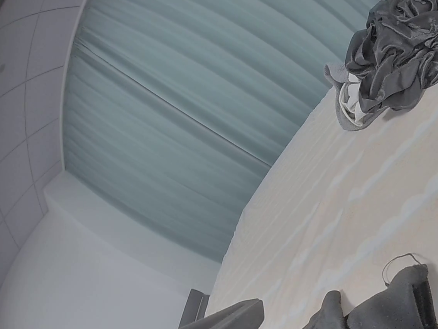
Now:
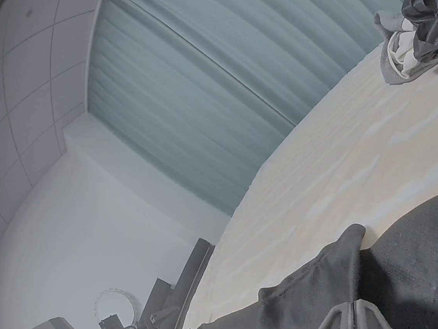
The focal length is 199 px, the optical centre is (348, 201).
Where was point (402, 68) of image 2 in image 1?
[355, 117]
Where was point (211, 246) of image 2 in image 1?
[205, 296]
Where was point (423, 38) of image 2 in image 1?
[367, 92]
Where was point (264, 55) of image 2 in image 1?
[231, 102]
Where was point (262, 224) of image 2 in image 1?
[251, 275]
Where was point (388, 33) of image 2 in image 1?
[338, 84]
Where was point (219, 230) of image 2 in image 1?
[210, 280]
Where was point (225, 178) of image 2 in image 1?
[208, 226]
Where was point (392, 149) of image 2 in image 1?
[352, 205]
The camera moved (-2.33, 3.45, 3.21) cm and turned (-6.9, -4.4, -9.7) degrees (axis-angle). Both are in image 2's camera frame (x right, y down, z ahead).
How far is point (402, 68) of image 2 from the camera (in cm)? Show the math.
Same point in image 1: (355, 117)
Lens distortion: too large to triangulate
Estimated depth ≈ 27.6 cm
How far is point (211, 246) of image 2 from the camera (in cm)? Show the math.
Same point in image 1: (205, 296)
Lens distortion: too large to triangulate
Estimated depth ≈ 206.0 cm
